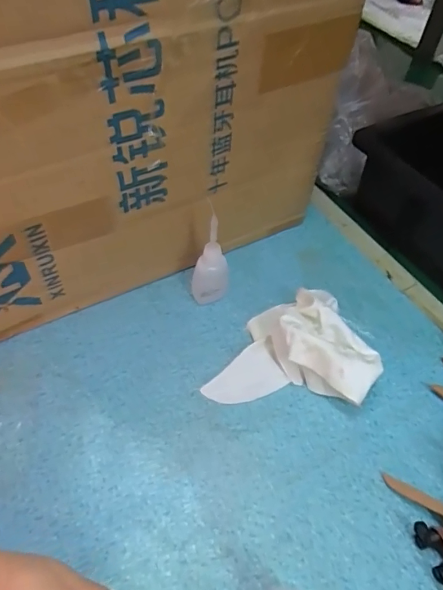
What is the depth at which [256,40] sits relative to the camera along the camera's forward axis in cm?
29.8

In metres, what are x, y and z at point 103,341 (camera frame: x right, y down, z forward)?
(-0.103, 0.041, 0.394)

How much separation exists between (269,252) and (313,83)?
0.173 m

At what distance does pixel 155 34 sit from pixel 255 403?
267 mm

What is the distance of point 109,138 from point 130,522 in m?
0.256

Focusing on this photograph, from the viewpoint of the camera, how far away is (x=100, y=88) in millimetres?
265

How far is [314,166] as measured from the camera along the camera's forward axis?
42.8 centimetres

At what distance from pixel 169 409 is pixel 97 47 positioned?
253 mm

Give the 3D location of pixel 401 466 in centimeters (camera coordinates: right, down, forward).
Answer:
(13.4, 12.8, 33.6)

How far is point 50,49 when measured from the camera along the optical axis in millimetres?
239

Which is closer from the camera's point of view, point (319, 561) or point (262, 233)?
point (319, 561)

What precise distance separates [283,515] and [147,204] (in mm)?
249

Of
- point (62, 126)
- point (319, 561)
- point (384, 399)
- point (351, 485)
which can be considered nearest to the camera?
point (62, 126)

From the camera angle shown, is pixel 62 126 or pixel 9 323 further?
pixel 9 323

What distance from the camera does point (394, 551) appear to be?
0.992ft

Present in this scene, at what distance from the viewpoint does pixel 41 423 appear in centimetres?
34.3

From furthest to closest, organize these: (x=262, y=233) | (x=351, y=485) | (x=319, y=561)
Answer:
(x=262, y=233) > (x=351, y=485) > (x=319, y=561)

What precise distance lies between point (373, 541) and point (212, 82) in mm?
329

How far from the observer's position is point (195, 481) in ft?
1.061

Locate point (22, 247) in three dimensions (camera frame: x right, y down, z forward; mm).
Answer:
(-142, -33, 321)

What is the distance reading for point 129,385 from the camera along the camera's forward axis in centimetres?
36.9

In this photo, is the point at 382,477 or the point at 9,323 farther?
the point at 9,323

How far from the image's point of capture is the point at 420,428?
1.165 ft
